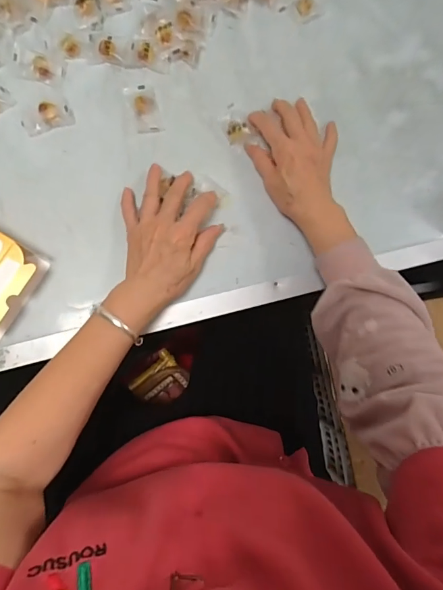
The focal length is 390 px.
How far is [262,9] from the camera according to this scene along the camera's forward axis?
480 millimetres

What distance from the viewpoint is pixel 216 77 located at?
1.536 ft

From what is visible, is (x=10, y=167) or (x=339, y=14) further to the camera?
(x=339, y=14)

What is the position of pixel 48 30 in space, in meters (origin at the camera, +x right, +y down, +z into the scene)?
(-0.205, -0.314, 0.459)

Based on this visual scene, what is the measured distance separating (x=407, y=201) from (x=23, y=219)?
44.7 centimetres

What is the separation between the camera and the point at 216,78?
46.8cm

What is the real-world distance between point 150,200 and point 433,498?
35.8 cm

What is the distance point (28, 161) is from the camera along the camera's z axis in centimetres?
44.0

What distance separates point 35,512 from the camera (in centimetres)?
31.0

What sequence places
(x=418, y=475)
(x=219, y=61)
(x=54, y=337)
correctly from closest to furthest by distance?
1. (x=418, y=475)
2. (x=54, y=337)
3. (x=219, y=61)

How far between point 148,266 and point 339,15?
1.323ft

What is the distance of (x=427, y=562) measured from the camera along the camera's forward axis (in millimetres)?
214

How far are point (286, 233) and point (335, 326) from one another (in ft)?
0.43

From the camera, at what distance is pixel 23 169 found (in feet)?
1.44

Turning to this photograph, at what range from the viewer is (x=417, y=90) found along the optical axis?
486 millimetres

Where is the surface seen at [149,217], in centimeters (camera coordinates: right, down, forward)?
(-7.7, -8.3, 41.3)

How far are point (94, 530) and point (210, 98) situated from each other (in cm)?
45.0

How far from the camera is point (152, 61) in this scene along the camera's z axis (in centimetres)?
45.7

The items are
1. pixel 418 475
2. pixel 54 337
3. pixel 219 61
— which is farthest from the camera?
pixel 219 61

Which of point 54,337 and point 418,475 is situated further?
point 54,337

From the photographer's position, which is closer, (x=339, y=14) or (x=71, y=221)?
(x=71, y=221)

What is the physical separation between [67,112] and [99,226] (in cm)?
13.6

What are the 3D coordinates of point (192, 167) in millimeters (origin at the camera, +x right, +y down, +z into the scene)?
(-35, -150, 455)
